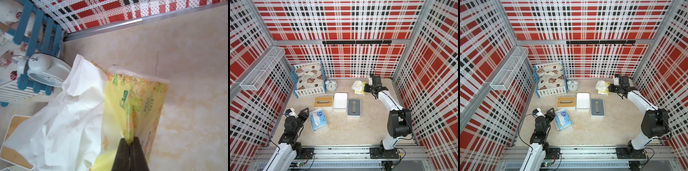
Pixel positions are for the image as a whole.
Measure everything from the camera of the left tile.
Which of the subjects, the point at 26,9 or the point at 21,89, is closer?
the point at 21,89

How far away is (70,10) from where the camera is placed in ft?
1.419

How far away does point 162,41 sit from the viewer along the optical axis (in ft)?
0.992

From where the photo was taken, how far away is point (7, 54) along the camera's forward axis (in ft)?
1.563

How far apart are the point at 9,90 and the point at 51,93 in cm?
11.5

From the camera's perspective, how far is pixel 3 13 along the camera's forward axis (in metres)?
0.407

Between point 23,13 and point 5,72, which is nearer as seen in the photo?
point 23,13

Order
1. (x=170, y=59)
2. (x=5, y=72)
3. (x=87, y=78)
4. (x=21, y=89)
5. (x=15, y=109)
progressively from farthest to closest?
(x=15, y=109) > (x=5, y=72) > (x=21, y=89) > (x=170, y=59) > (x=87, y=78)

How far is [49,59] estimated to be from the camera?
0.335 metres

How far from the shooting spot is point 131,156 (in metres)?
0.073

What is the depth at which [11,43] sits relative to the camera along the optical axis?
497 millimetres

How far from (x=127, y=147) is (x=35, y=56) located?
336 millimetres

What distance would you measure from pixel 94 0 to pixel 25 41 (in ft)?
0.881

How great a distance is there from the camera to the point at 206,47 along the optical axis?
242 mm

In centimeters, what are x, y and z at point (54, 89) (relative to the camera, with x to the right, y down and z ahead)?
(-21.8, 1.2, 45.4)

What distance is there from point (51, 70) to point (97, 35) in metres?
0.200

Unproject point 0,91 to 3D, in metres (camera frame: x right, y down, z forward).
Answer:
(-0.372, 0.019, 0.426)
